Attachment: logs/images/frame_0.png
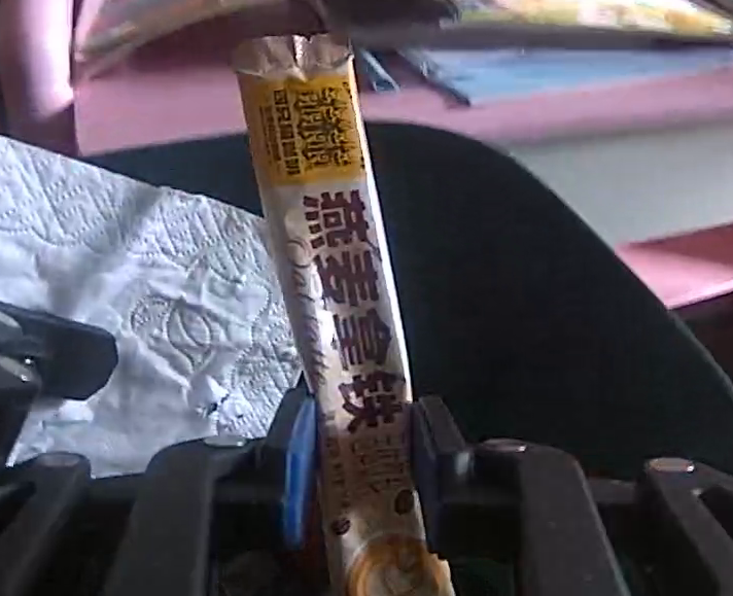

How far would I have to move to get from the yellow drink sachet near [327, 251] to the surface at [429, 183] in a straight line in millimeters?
178 millimetres
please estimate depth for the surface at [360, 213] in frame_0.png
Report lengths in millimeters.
125 millimetres
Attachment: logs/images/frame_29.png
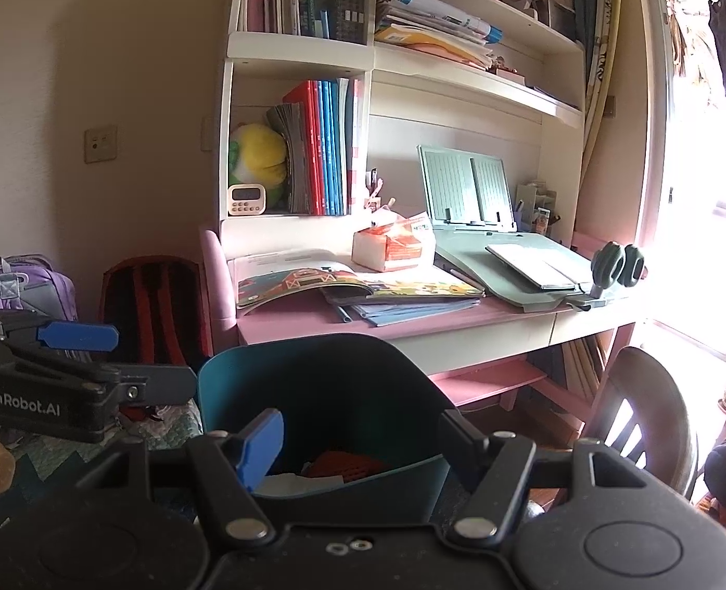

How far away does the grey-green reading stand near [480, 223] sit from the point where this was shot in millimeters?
991 millimetres
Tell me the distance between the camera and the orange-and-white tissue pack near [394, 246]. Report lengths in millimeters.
643 millimetres
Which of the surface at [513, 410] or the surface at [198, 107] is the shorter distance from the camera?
the surface at [198, 107]
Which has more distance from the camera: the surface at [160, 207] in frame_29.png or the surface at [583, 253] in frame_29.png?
the surface at [583, 253] in frame_29.png
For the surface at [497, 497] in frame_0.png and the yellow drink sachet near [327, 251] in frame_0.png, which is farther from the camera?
the yellow drink sachet near [327, 251] in frame_0.png
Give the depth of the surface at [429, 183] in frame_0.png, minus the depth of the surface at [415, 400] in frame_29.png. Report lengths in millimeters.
-98 millimetres
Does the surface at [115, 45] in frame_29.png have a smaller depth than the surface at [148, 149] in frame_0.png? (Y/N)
N
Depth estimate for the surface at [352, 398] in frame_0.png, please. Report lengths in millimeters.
129 millimetres
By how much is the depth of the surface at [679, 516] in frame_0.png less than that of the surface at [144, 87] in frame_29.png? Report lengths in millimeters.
632 millimetres
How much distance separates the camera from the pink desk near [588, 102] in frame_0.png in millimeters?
344 millimetres
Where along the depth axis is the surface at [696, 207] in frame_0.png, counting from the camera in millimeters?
410 millimetres
